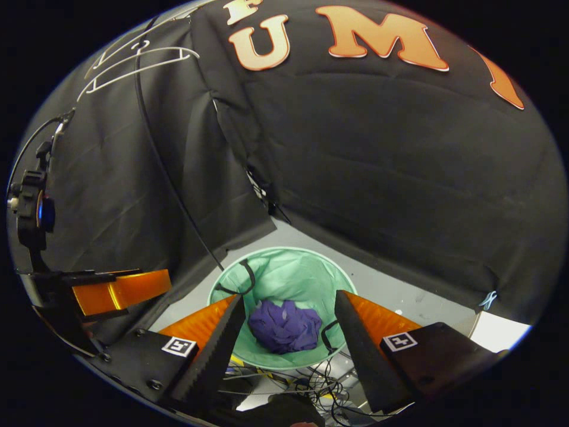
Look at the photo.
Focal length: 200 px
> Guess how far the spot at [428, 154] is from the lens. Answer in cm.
~41.7 cm
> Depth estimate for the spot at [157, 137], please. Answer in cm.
~68.0 cm
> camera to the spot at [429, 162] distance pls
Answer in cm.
~42.7 cm
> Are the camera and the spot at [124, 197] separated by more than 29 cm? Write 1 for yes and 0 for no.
1
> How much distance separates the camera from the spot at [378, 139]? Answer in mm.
~501 mm
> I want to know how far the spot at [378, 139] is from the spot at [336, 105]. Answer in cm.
~18.2 cm
